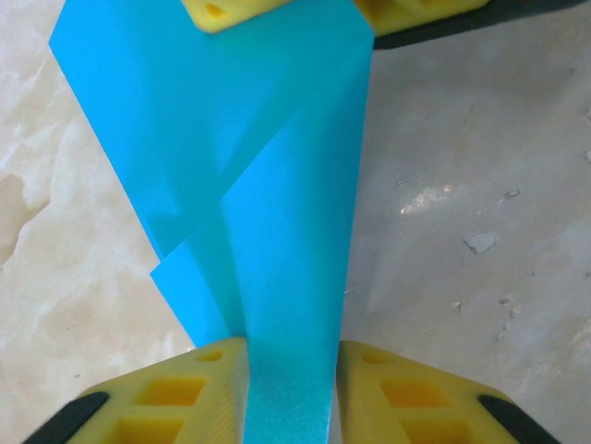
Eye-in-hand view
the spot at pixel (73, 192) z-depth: 140 millimeters
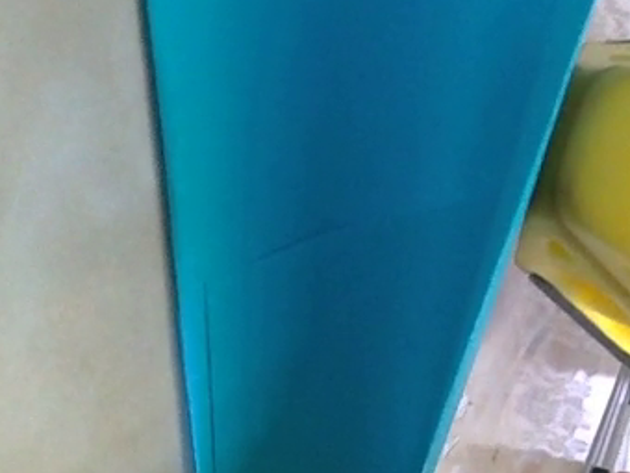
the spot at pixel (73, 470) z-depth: 65 millimeters
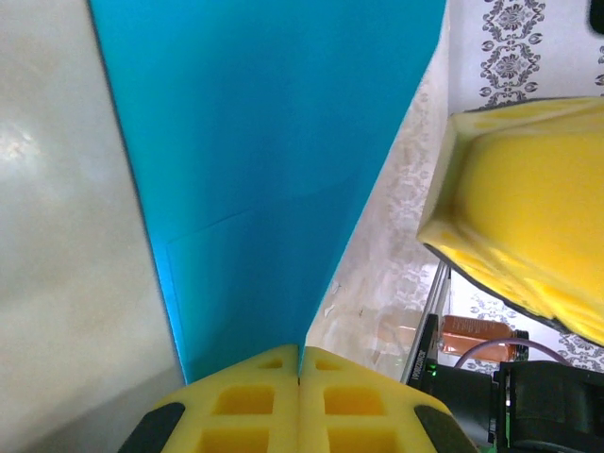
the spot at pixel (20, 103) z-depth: 50 millimeters
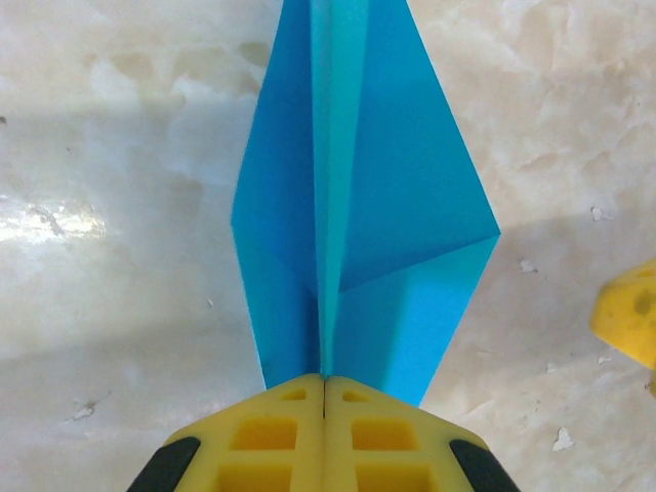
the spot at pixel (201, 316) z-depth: 129 millimeters
